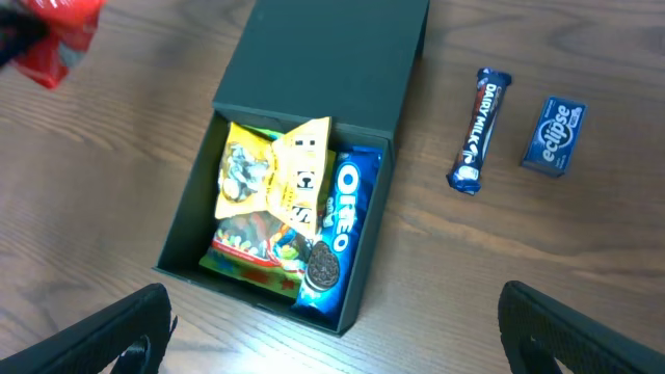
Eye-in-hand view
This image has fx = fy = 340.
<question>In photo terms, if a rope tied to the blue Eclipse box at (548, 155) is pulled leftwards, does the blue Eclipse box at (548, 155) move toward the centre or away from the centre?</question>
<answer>toward the centre</answer>
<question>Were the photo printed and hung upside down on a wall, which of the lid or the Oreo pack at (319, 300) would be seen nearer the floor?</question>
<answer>the lid</answer>
